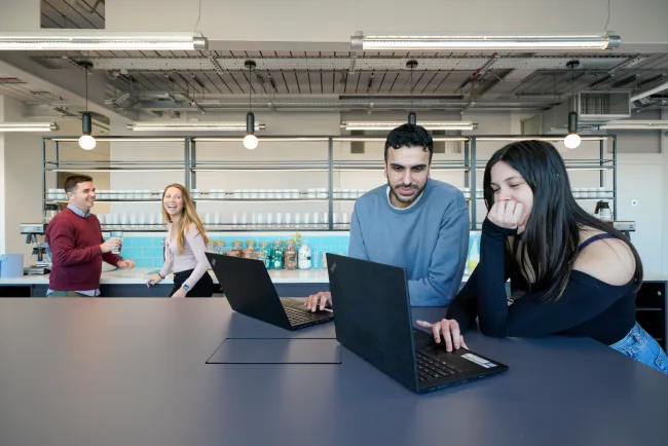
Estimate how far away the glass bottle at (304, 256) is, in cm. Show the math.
Edges: (304, 243), (304, 269)
True size: about 27.5 cm
Size in the image = 269 - 243 = 26 px
Focal length: about 440 px
Depth = focal length * true size / size in the image = 440 * 27.5 / 26 = 465.4 cm
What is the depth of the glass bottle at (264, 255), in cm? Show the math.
Edges: (267, 242), (267, 268)
True size: about 28.8 cm
Size in the image = 268 - 242 = 26 px
Depth = focal length * true size / size in the image = 440 * 28.8 / 26 = 487.4 cm
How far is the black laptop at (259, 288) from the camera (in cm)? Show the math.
Edges: (207, 253), (308, 326)
True size: about 38.7 cm
Size in the image = sqrt((308 - 207)^2 + (326 - 253)^2) = 125 px
Depth = focal length * true size / size in the image = 440 * 38.7 / 125 = 136.2 cm
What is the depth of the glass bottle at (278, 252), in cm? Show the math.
Edges: (277, 240), (277, 269)
True size: about 30.7 cm
Size in the image = 269 - 240 = 29 px
Depth = focal length * true size / size in the image = 440 * 30.7 / 29 = 465.8 cm
